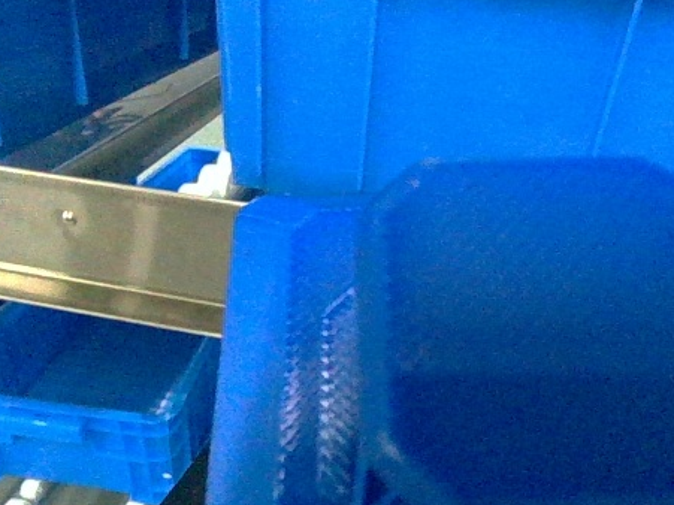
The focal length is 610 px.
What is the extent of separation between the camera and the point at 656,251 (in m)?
0.069

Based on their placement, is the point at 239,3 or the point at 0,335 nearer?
the point at 239,3

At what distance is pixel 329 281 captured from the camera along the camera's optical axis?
0.311ft

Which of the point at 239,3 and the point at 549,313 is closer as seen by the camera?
the point at 549,313

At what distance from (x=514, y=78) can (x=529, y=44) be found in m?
0.019

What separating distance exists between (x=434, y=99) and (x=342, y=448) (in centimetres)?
29.1

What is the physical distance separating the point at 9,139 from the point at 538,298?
444 mm

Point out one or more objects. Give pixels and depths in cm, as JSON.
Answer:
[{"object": "steel lip", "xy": [51, 224], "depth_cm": 36.6}]

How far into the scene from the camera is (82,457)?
0.792m

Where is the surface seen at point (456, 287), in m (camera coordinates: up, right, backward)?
(-0.004, 0.013, -0.066)

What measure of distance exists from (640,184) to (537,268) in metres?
0.021

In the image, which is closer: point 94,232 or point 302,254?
point 302,254

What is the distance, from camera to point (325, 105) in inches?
13.72

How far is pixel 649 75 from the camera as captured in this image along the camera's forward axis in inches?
12.28

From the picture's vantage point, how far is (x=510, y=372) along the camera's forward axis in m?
0.061

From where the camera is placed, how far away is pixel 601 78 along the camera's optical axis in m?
0.316

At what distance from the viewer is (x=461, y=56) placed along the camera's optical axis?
0.323m

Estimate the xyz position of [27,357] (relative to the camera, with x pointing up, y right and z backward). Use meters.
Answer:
(-0.156, -0.453, -0.914)
